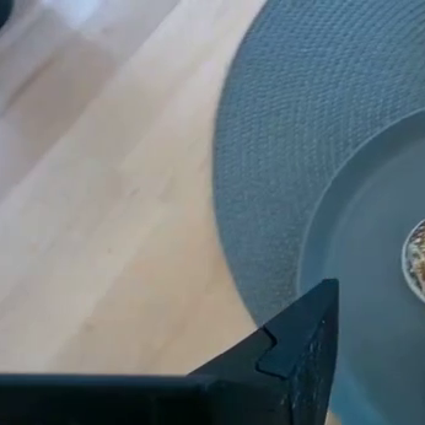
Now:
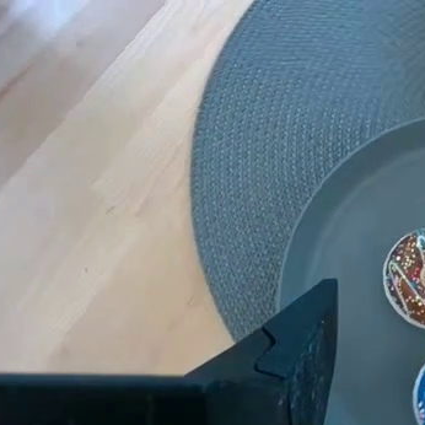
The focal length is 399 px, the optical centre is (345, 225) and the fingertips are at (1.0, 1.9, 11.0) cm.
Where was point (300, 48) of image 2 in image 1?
[321, 35]
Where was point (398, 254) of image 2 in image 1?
[418, 237]
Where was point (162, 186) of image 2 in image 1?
[185, 168]
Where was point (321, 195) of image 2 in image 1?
[340, 179]
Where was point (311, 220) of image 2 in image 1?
[330, 204]
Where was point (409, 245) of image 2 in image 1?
out of view
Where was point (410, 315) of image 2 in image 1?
out of view
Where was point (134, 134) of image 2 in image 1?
[157, 118]
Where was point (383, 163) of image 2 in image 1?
[403, 148]
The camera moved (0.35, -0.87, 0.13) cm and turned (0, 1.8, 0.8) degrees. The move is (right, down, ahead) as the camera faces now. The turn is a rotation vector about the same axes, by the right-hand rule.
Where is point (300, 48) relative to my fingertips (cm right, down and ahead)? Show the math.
In image 1: (321, 35)
Lens distortion: small
With the camera's turn undone = (321, 35) rotated by (0, -1.8, -0.8) degrees = (306, 35)
Shift in y = 35 - 48 = -13 px
Pixels from centre = 35 - 225 = -190 px
Depth = (focal length * move down - pixels from centre * move ahead) / shift = (399 * (-0.87) - (-190) * 0.13) / (-13) = (-347.13 - (-24.7)) / (-13) = -322.43 / (-13) = 24.8 cm
Right of the camera = (x - centre x) * depth / focal length = (300 - 345) * 24.8 / 399 = -2.8 cm
Down from the camera = (y - centre y) * depth / focal length = (48 - 225) * 24.8 / 399 = -11.0 cm
Offset = (right, down, depth) - fingertips = (-2.8, -11.0, 24.8) - (1.0, 1.9, 11.0) = (-3.8, -12.9, 13.8) cm
Is that point where the fingertips would close? no
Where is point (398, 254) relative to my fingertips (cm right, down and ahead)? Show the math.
In image 1: (418, 237)
Lens distortion: small
With the camera's turn undone = (418, 237) rotated by (0, -1.8, -0.8) degrees = (405, 236)
Shift in y = 236 - 254 = -18 px
Pixels from centre = 236 - 225 = 11 px
Depth = (focal length * move down - pixels from centre * move ahead) / shift = (399 * (-0.87) - 11 * 0.13) / (-18) = (-347.13 - 1.43) / (-18) = -348.56 / (-18) = 19.4 cm
Right of the camera = (x - centre x) * depth / focal length = (398 - 345) * 19.4 / 399 = 2.6 cm
Down from the camera = (y - centre y) * depth / focal length = (254 - 225) * 19.4 / 399 = 1.4 cm
Offset = (right, down, depth) - fingertips = (2.6, 1.4, 19.4) - (1.0, 1.9, 11.0) = (1.6, -0.5, 8.4) cm
Is that point where the fingertips would close? no
